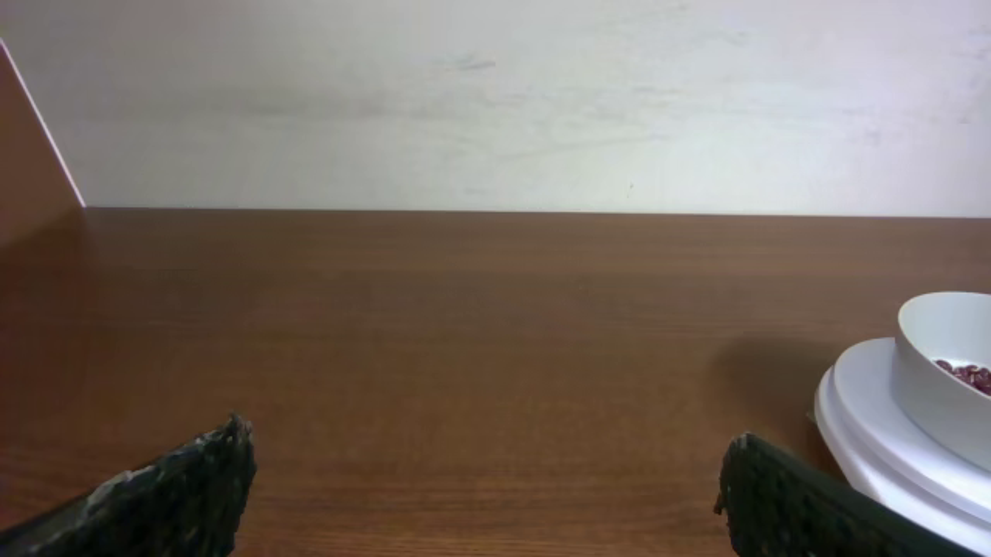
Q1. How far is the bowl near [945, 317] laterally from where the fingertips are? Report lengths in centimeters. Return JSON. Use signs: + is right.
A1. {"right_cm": 27.4}

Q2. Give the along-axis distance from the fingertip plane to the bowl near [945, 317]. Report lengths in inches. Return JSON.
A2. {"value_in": 7.6}

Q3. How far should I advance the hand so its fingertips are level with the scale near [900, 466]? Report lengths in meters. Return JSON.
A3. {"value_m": 0.117}

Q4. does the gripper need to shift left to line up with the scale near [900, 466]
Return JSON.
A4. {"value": false}

